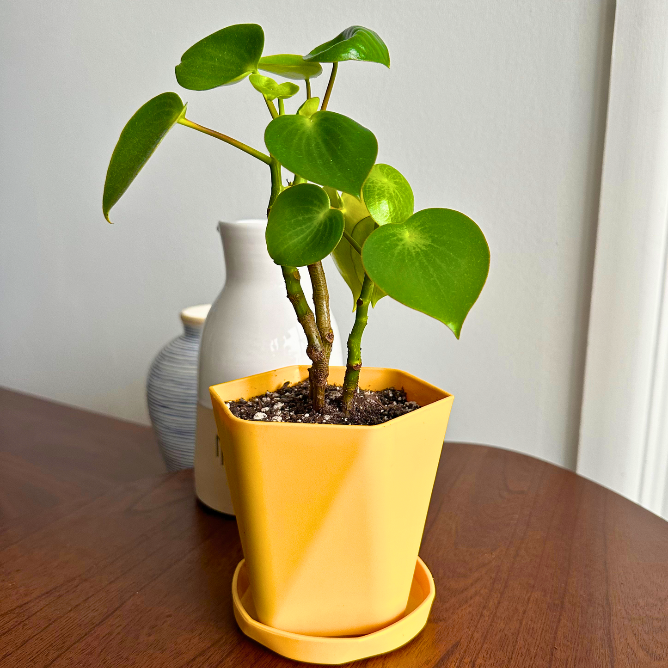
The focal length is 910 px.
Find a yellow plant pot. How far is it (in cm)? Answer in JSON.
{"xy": [330, 504], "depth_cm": 45.9}
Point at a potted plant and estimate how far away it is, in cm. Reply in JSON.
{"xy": [332, 449], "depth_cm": 44.9}
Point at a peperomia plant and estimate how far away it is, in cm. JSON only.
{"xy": [324, 194], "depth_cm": 42.6}
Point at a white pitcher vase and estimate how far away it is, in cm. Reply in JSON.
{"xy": [244, 342], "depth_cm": 60.7}
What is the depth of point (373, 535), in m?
0.467
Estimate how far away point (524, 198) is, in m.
0.905
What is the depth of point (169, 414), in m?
0.865
